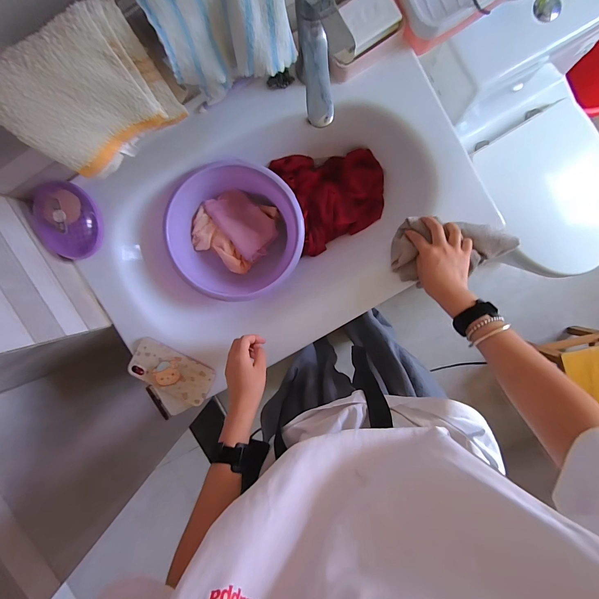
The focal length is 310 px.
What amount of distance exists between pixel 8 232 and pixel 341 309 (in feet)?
1.793

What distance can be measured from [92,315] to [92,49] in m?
0.400

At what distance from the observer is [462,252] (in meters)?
0.484

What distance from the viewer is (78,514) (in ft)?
2.168

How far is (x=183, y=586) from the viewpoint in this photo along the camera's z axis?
19.5cm

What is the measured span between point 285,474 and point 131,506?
4.643 feet

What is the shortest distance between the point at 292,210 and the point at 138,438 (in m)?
0.764

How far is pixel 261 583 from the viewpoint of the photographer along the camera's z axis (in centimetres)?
20.9

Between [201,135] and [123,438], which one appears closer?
[201,135]

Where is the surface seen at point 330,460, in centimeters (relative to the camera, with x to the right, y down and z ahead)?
(3.2, 16.3, 31.2)

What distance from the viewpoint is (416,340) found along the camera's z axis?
133.1cm

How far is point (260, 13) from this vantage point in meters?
0.317

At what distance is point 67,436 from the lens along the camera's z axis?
714 millimetres

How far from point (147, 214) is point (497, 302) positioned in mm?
1361

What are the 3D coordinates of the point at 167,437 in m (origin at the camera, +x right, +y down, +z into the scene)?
(-0.435, 0.456, 1.009)

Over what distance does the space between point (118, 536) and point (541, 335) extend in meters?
1.963

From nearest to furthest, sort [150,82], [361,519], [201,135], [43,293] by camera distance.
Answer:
[361,519] < [150,82] < [43,293] < [201,135]

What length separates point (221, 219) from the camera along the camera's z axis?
2.024 feet

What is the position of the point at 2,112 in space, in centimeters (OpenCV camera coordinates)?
(-28.5, -18.0, 29.5)

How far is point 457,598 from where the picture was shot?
169 mm

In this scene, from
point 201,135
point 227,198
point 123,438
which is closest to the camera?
point 201,135

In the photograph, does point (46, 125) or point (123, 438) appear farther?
point (123, 438)

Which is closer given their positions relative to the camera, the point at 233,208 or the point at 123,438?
the point at 233,208
